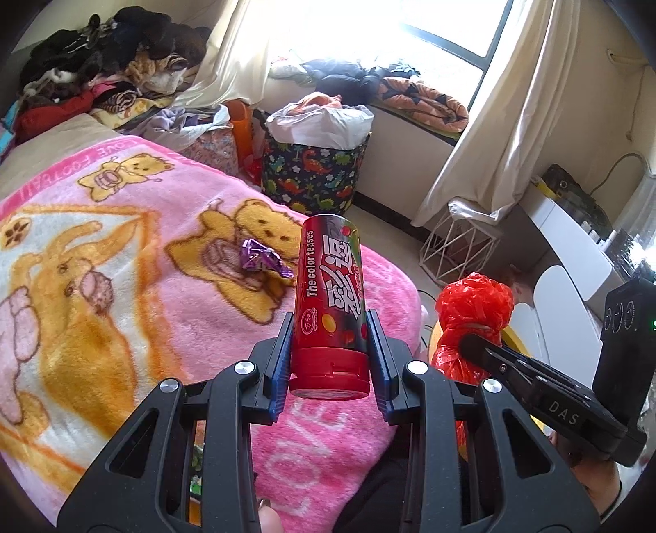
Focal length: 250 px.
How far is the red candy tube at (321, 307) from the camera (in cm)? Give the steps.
Physical span: about 3.1 cm
Edges: (295, 308), (365, 306)
Span in pixels = sqrt((365 - 295)^2 + (308 - 306)^2) = 70 px
Depth = focal length * physical span / span in pixels = 250 * 3.1 / 70 = 11.1 cm
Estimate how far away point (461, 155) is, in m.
1.05
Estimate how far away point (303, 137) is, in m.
1.00
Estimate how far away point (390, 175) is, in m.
1.41
